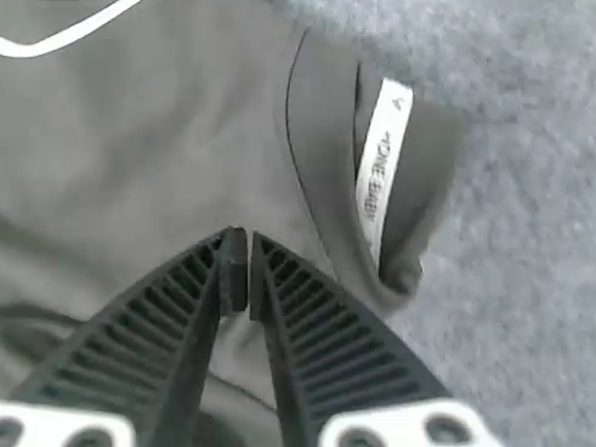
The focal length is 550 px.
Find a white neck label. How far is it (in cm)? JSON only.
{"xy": [381, 169], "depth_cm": 17.7}
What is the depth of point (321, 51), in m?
0.180
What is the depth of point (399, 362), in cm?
9.1
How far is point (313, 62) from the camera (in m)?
0.177
